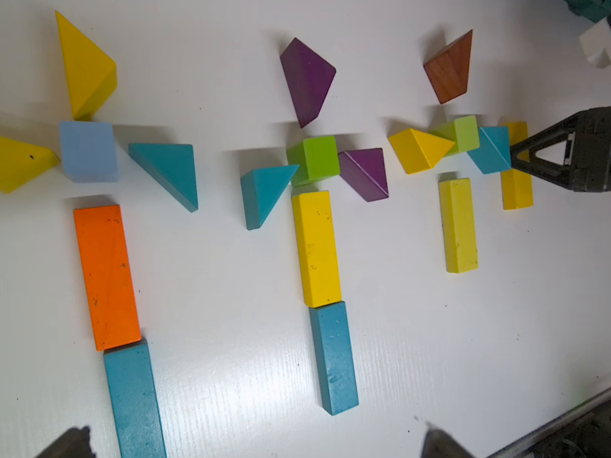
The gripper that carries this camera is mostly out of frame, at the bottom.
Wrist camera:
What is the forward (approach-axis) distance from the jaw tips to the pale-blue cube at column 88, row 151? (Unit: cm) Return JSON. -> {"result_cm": 15}
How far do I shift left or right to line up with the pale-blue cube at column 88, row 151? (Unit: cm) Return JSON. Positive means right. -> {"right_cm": -10}
